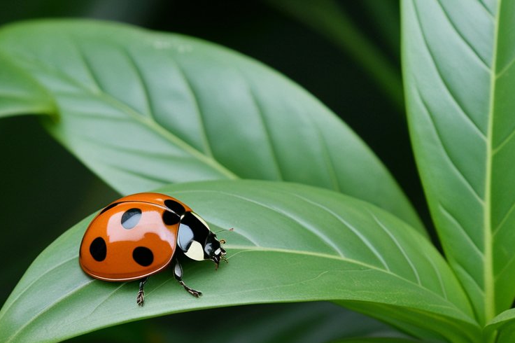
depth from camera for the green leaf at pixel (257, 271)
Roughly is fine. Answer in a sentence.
The green leaf at pixel (257, 271) lies at roughly 5 cm from the camera.
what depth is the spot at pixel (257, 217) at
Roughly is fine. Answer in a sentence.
From the viewpoint of this photo, the spot at pixel (257, 217) is 5 cm away.
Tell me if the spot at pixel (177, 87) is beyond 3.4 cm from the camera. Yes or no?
yes
